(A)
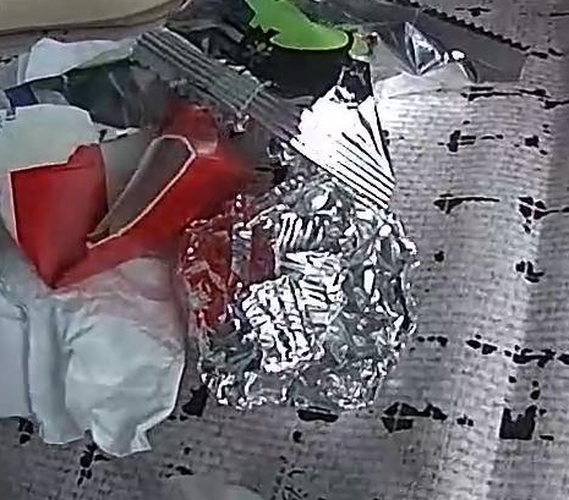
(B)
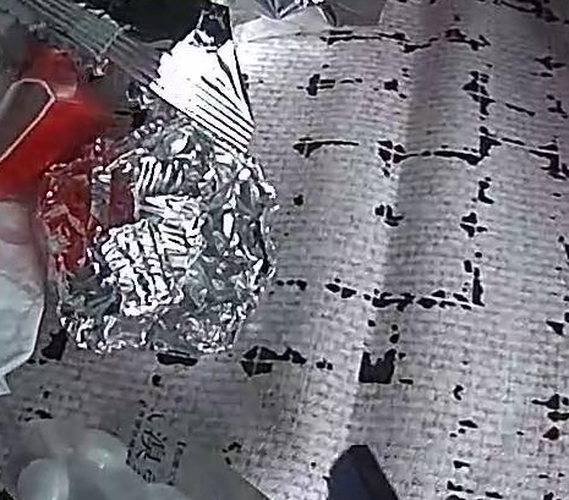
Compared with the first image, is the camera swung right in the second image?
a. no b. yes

b

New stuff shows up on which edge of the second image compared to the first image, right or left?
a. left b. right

b

